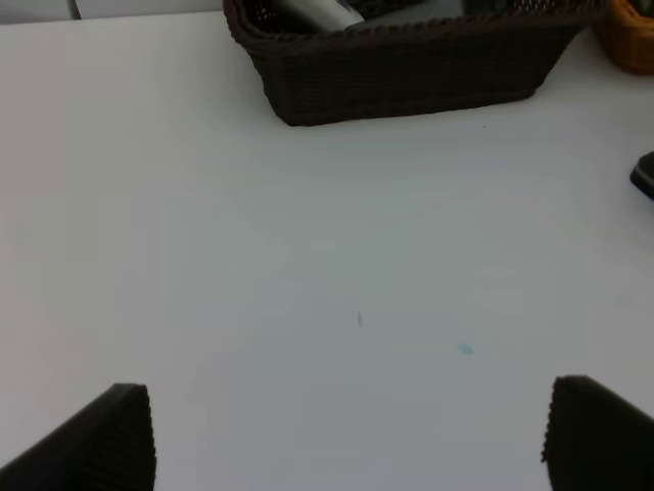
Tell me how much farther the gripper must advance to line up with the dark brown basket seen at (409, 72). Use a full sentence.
The along-axis distance from the fingertips to the dark brown basket seen at (409, 72) works out to 42 cm.
